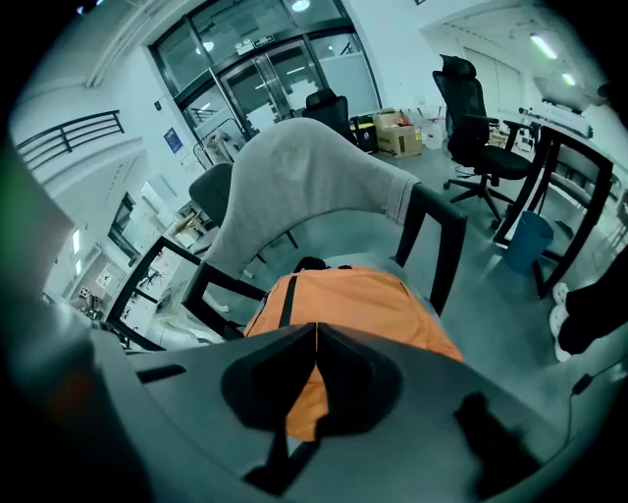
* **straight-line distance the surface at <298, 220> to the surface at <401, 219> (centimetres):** 28.0
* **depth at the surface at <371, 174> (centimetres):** 27.9
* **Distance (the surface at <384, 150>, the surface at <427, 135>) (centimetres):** 81.4
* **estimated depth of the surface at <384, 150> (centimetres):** 214.5
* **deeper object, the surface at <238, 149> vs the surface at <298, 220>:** surface at <238, 149>
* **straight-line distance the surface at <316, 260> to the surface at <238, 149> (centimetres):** 305.4
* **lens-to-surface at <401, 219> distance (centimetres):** 28.2
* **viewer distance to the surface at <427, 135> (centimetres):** 174.2
